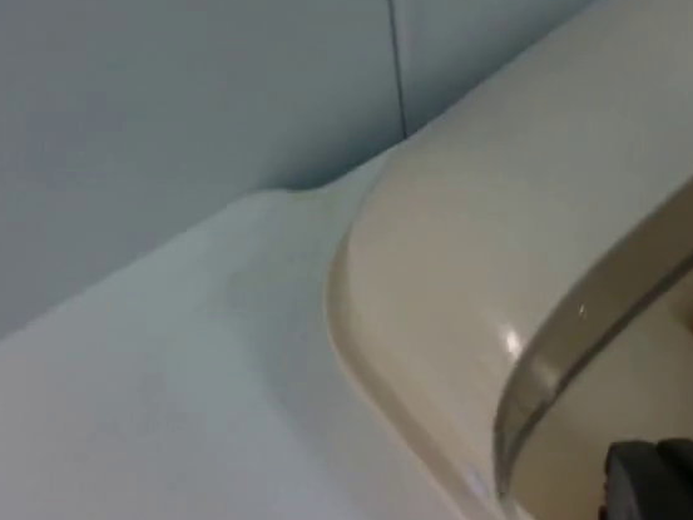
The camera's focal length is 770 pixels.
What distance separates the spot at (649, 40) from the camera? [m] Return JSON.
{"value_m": 0.256}
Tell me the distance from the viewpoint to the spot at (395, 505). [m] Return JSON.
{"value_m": 0.444}
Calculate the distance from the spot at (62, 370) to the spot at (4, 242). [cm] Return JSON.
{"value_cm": 9.8}
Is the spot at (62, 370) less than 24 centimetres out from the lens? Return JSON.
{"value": false}
